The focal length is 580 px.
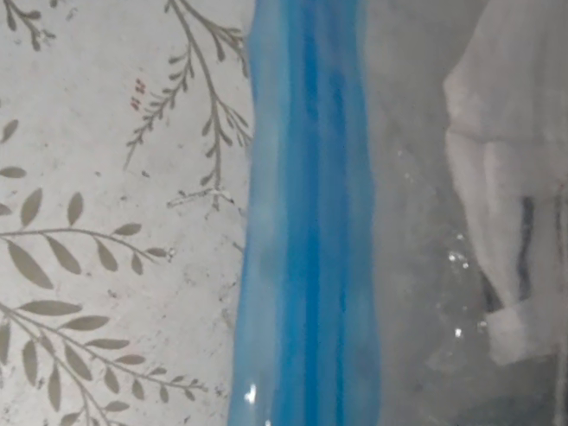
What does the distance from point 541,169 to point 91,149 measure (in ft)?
0.364

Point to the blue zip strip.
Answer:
(302,258)

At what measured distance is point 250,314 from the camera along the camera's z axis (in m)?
0.140

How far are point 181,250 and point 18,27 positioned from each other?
0.060 meters

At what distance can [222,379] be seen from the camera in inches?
5.41

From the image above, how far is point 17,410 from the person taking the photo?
133 mm

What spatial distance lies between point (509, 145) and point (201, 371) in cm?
9.3

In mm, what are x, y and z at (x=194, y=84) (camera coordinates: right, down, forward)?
(-21, -27, 148)

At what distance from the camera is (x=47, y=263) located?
0.456ft

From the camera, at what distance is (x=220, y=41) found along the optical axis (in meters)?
0.150

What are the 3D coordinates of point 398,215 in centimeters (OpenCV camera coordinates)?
(2.9, 0.1, 14.6)

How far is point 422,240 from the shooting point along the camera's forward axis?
0.145 meters

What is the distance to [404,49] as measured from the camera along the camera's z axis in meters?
0.152

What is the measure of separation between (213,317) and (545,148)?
0.093 meters

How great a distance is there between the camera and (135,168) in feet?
0.472
